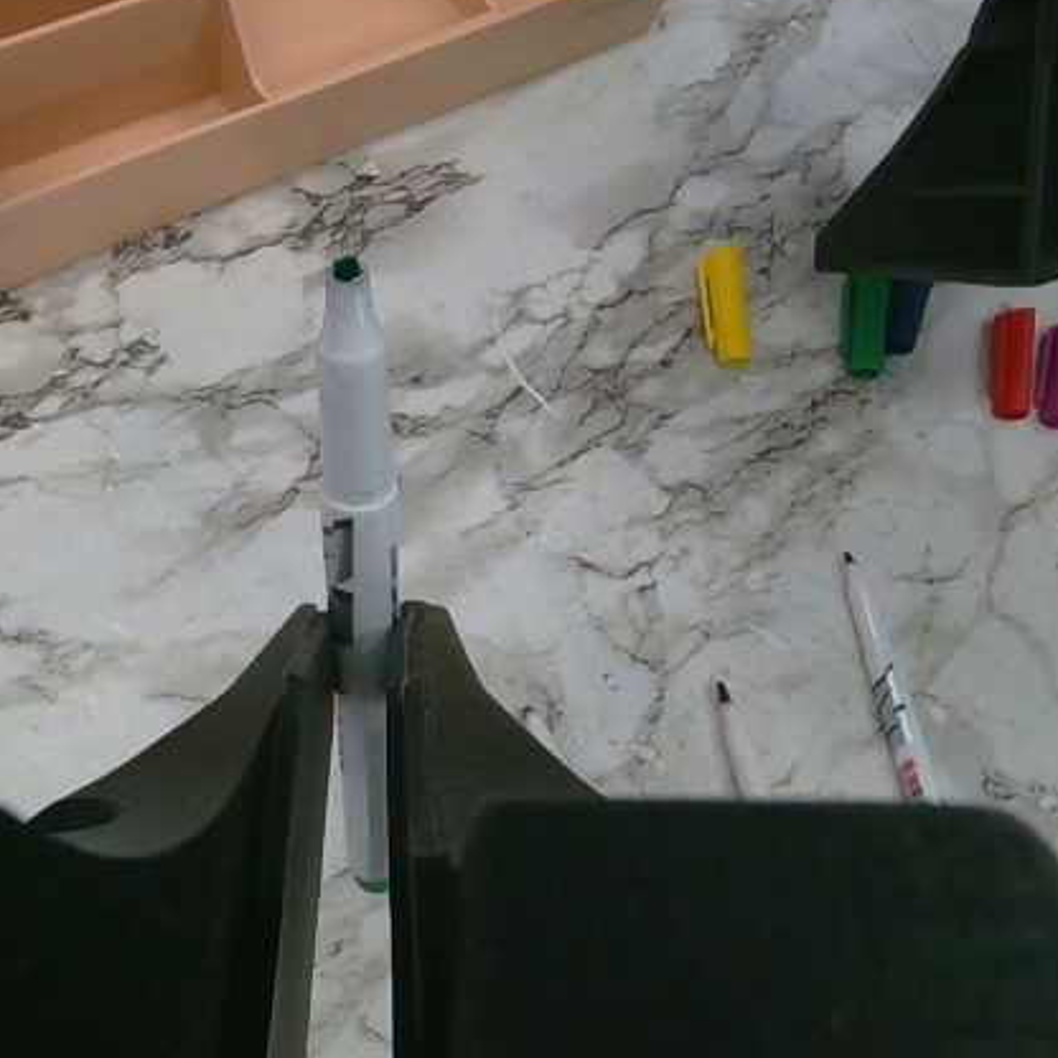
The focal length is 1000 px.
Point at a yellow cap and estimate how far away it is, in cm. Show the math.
Position in the image: (723, 301)
Endpoints: (717, 248), (730, 364)
Apparent span = sqrt((730 - 717)^2 + (364 - 248)^2) = 117 px
Actual span: about 4.1 cm
Distance from the camera = focal length * actual span / apparent span = 1000 * 4.1 / 117 = 35.0 cm
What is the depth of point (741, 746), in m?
0.301
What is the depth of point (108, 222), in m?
0.291
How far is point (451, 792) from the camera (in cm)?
8.0
